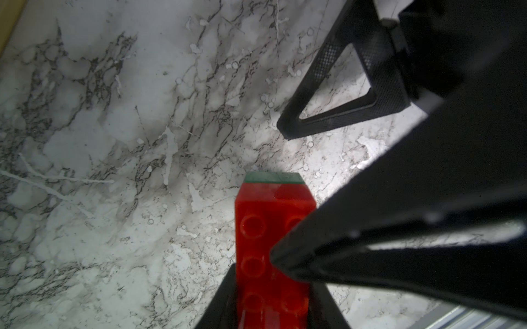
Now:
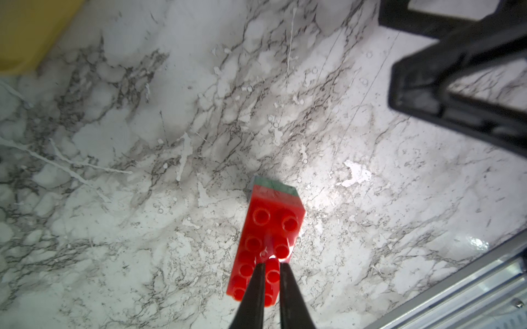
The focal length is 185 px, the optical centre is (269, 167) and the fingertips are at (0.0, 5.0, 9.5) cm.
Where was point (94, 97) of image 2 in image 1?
[60, 99]
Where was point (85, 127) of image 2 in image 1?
[55, 135]
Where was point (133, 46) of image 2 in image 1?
[95, 32]
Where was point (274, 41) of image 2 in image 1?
[257, 2]
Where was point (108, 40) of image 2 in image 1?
[66, 30]
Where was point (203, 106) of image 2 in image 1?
[184, 93]
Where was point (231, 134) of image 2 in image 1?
[220, 123]
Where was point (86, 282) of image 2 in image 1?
[81, 309]
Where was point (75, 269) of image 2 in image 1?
[67, 296]
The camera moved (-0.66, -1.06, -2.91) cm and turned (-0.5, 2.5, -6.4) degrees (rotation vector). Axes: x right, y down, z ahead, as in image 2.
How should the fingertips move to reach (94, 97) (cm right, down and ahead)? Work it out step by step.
In image 1: (60, 99)
Lens distortion: small
With the camera's turn undone = (60, 99) rotated by (0.5, -2.5, 6.4) degrees = (49, 69)
Disparity in x = 49 − 94 = -45 px
Pixels from centre = 49 − 269 = -220 px
Depth = (focal length × move right − pixels from centre × move ahead) ÷ disparity = (185 × (-0.66) − (-220) × (-2.91)) ÷ (-45) = (-122.1 − 640.2) ÷ (-45) = -762.3 ÷ (-45) = 16.9 cm
Right of the camera ≈ -16.1 cm
Down from the camera ≈ -6.1 cm
Offset = (right, down, depth) − fingertips = (-16.1, -6.1, 16.9) − (0.0, 5.0, 9.5) = (-16.1, -11.1, 7.4) cm
Between the fingers? no
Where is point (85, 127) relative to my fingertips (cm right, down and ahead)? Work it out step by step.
In image 1: (55, 135)
Lens distortion: small
With the camera's turn undone = (55, 135) rotated by (0.5, -2.5, 6.4) degrees = (40, 106)
Disparity in x = 40 − 85 = -45 px
Pixels from centre = 40 − 269 = -229 px
Depth = (focal length × move right − pixels from centre × move ahead) ÷ disparity = (185 × (-0.66) − (-229) × (-2.91)) ÷ (-45) = (-122.1 − 666.39) ÷ (-45) = -788.49 ÷ (-45) = 17.5 cm
Right of the camera ≈ -17.5 cm
Down from the camera ≈ -3.6 cm
Offset = (right, down, depth) − fingertips = (-17.5, -3.6, 17.5) − (0.0, 5.0, 9.5) = (-17.5, -8.6, 8.0) cm
Between the fingers? no
